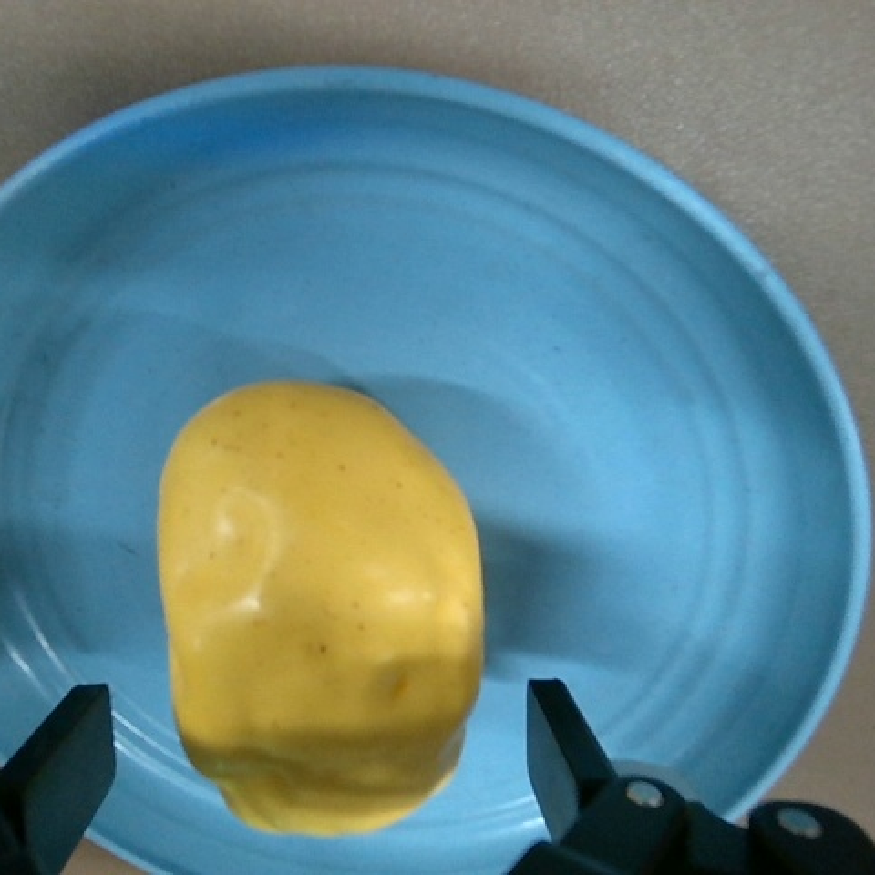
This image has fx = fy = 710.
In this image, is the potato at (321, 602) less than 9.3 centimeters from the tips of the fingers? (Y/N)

Y

